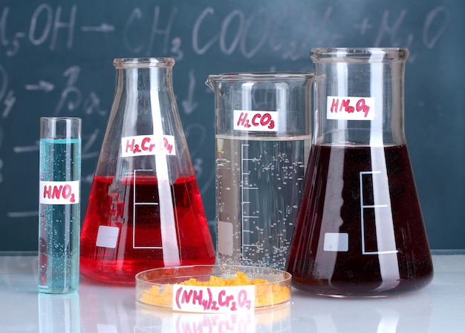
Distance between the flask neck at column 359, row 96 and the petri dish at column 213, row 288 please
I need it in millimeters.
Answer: about 145mm
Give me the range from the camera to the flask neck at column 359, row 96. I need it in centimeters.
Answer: about 68.1cm
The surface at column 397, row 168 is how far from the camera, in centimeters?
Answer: about 67.9cm
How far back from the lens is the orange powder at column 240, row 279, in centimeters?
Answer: about 67.1cm
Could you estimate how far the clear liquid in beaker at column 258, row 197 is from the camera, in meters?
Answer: about 0.711m
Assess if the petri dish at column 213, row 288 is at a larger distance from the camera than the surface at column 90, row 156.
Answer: nope
